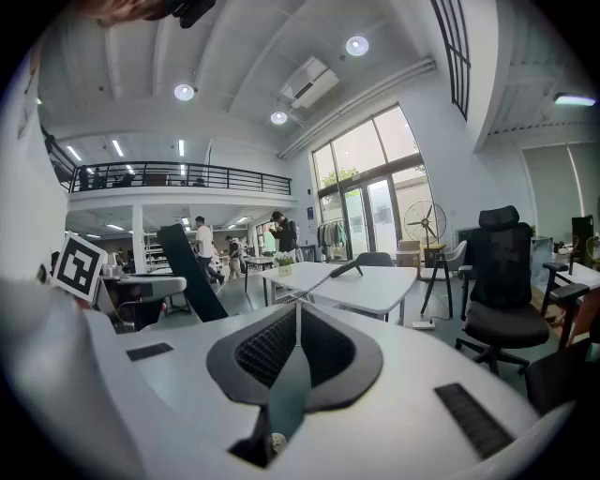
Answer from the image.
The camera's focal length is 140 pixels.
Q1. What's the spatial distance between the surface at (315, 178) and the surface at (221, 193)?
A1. about 11 ft

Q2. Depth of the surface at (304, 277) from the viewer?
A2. about 3 ft

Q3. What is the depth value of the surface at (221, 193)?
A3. about 13 ft

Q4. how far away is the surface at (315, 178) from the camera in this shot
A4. about 17 ft

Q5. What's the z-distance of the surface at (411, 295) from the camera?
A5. about 6 ft

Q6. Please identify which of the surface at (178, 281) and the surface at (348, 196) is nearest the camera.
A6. the surface at (178, 281)

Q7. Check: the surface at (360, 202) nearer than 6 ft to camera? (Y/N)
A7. N

